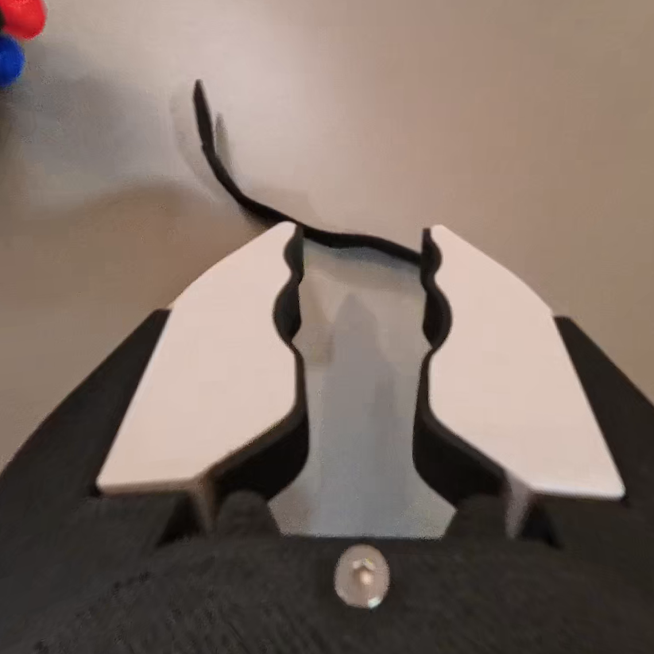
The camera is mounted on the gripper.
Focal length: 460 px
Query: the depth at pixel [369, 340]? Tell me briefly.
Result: It's about 19.1 centimetres away.
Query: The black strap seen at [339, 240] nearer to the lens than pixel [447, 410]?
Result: No.
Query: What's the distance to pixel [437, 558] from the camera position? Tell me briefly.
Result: Pixel [437, 558] sits about 5.6 centimetres away.
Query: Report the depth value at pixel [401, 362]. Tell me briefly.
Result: Around 18.7 centimetres.
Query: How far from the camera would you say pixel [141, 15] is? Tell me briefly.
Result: Looks like 23.4 centimetres.
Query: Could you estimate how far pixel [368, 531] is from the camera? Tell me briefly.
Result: The depth is 18.2 centimetres.
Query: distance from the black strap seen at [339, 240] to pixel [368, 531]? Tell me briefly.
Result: They're about 11.1 centimetres apart.
